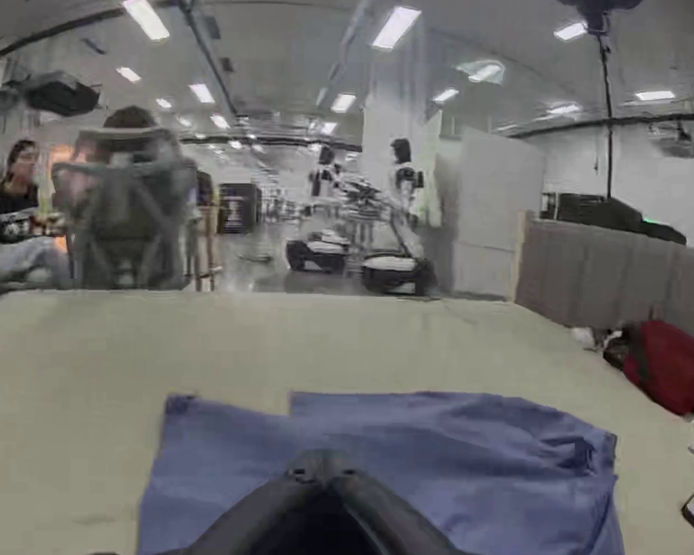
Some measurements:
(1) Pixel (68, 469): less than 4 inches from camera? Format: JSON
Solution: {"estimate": false}
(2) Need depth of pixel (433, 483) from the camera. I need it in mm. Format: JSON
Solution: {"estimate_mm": 273}
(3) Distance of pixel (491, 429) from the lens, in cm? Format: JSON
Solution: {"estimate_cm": 37.3}
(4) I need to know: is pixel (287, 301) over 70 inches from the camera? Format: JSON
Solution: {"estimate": false}
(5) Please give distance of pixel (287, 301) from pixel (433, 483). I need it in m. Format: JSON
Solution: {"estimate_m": 0.700}
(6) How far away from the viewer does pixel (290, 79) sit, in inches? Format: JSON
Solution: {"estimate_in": 251.9}
